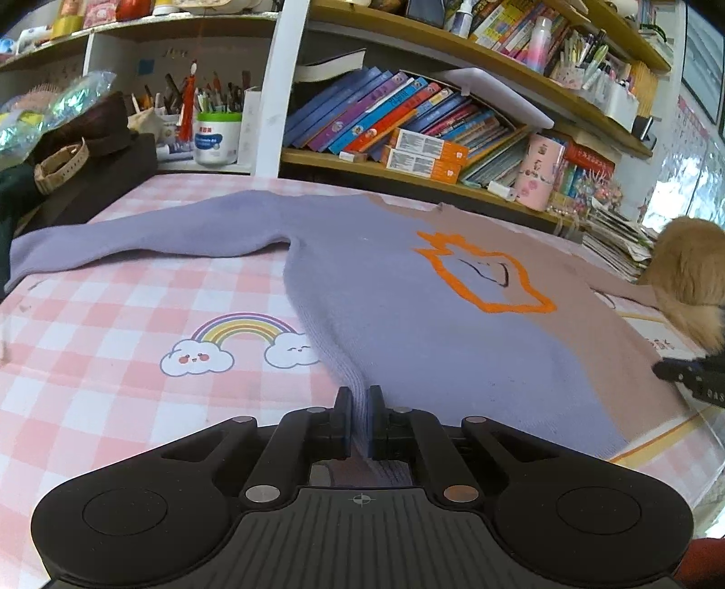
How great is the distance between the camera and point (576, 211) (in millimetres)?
714

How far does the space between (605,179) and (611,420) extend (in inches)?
32.46

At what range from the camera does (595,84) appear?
47.6 cm

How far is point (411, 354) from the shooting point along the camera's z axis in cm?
20.2

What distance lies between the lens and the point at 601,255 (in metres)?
0.637

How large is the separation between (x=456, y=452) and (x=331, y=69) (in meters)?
0.604

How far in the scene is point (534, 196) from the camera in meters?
0.632

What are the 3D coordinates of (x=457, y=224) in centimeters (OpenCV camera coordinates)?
(13.9, -13.1, 47.4)

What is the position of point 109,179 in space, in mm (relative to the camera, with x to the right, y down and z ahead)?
(-339, -179, 332)

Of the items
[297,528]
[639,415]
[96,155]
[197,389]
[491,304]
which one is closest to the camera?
[297,528]

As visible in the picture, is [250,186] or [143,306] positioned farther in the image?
[250,186]

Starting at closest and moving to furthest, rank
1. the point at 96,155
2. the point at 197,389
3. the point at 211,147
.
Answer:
1. the point at 197,389
2. the point at 96,155
3. the point at 211,147

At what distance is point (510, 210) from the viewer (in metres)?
0.675

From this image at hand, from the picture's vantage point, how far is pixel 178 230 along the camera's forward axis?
0.268 metres

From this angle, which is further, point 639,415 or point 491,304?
point 491,304

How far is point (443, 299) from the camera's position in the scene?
26.8 centimetres

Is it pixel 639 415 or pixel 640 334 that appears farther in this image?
pixel 640 334

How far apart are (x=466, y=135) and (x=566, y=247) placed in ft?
1.033

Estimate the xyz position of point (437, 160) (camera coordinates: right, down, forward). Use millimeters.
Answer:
(140, -288, 582)

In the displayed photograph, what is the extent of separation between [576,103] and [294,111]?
60.5cm

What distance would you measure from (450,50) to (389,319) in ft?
1.971

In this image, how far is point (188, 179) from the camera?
456 mm

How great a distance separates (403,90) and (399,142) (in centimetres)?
12.1
